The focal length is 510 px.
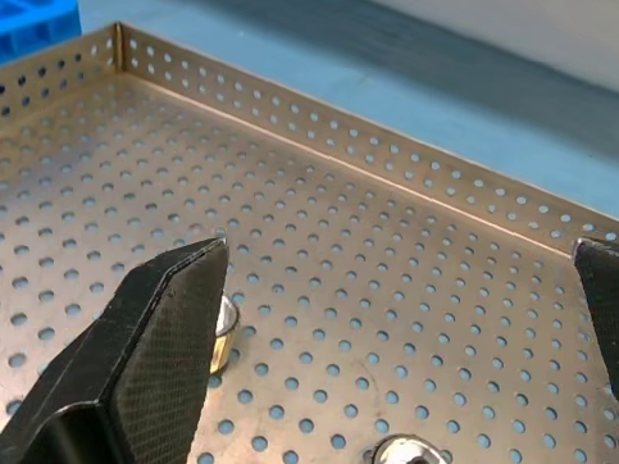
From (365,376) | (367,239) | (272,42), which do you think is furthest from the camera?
(272,42)

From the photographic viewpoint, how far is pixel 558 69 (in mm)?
501

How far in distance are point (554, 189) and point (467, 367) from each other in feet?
0.592

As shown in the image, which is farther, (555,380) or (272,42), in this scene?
(272,42)

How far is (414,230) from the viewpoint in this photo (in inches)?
12.06

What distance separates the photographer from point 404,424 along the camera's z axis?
0.723ft

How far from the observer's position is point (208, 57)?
1.122 feet

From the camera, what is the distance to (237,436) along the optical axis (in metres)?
0.206

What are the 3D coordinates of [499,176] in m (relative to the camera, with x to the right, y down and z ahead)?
(0.118, -0.035, 0.306)

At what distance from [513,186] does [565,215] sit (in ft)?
0.122

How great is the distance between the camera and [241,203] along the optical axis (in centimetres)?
30.0

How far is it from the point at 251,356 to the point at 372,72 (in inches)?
11.50

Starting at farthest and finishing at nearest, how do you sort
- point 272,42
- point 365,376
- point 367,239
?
point 272,42 → point 367,239 → point 365,376

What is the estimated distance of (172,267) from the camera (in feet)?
0.265

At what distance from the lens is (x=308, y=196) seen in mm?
313

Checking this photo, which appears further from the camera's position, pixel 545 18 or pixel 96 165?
pixel 545 18

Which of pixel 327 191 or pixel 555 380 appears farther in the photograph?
pixel 327 191

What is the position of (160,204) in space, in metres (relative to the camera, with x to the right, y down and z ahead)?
(-0.083, -0.016, 0.288)

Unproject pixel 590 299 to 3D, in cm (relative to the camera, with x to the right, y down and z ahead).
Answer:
(5.2, 1.3, 9.1)

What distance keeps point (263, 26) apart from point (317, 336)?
32.7 cm

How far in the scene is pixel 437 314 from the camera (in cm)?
26.4

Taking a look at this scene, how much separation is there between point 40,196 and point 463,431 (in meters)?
0.243

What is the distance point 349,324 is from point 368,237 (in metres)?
0.063
